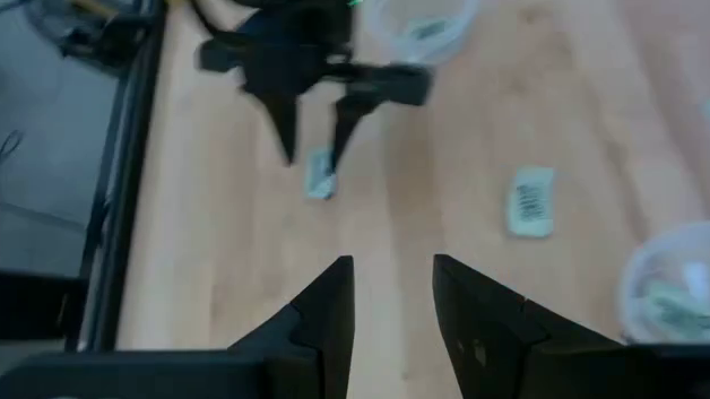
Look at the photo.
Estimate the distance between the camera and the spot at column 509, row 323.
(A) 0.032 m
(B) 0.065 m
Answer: B
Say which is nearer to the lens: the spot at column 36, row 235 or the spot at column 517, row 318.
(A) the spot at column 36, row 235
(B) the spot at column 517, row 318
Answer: B
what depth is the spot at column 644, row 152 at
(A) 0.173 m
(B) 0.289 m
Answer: B
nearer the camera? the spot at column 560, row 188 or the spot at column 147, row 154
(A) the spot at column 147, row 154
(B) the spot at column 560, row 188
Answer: B
